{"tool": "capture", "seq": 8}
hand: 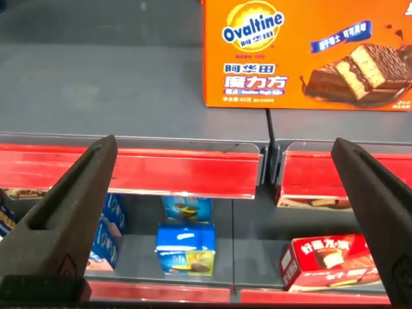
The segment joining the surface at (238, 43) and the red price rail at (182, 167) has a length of 10.6 centimeters.
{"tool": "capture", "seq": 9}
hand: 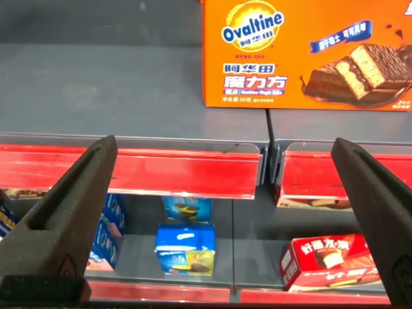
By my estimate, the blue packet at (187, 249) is 46.8 centimeters from the camera.
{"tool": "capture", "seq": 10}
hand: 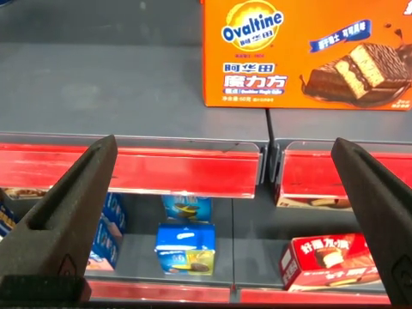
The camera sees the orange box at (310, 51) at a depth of 20.9 centimeters.
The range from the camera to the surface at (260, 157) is 23.0 centimeters.
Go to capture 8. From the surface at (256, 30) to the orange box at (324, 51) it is 5.5 centimeters.
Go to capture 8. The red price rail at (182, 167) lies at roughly 23.3 centimeters from the camera.
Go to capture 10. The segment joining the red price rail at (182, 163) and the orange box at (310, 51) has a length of 13.1 centimeters.
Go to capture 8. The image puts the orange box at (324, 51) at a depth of 20.8 centimeters.
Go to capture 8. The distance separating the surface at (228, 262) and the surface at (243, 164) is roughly 41.1 centimeters.
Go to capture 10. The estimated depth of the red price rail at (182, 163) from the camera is 23.1 centimeters.
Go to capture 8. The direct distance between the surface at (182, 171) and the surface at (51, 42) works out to 23.0 centimeters.
